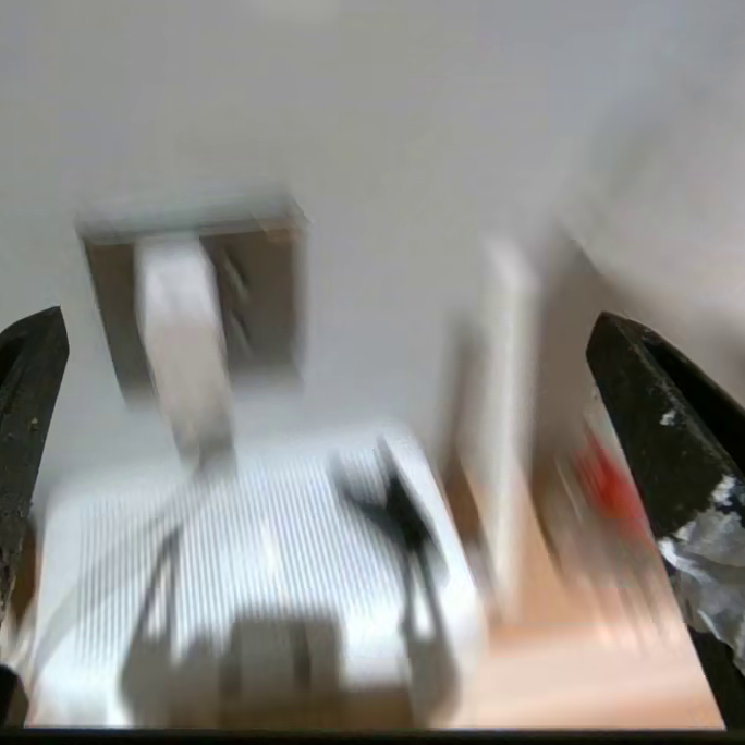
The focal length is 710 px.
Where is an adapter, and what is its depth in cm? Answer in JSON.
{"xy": [183, 341], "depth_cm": 25.8}
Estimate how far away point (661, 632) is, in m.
0.311
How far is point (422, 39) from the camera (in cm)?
24.8
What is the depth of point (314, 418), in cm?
35.2
